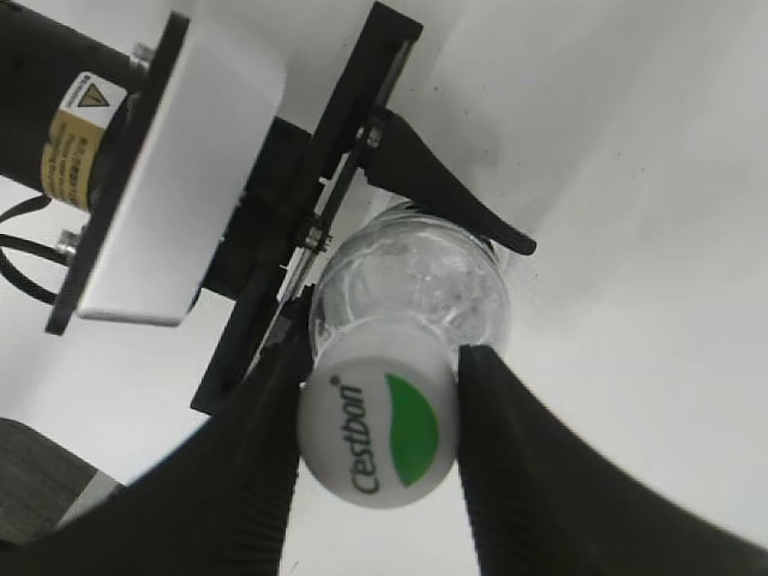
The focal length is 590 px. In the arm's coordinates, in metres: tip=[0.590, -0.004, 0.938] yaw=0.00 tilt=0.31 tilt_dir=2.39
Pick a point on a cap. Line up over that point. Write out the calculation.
Cap: pixel (377, 421)
Where the gripper would land: (381, 388)
Offset right in the image ≈ 0.003 m
Offset up in the image ≈ 0.003 m
Image right, in the arm's axes = (cos(yaw), sin(yaw)) = (cos(0.00), sin(0.00)) = (1.000, 0.000)
Image up, in the arm's axes = (-sin(yaw), cos(yaw)) = (0.000, 1.000)
Move = offset right × image right + offset up × image up = 0.003 × (1.000, 0.000) + 0.003 × (0.000, 1.000) = (0.003, 0.003) m
Target = tip + move = (0.590, -0.004) + (0.003, 0.003) = (0.593, -0.001) m
Length of the move = √(0.003² + 0.003²) = 0.004 m
Already lined up (within 0.02 m)? 0.004 < 0.02, so yes
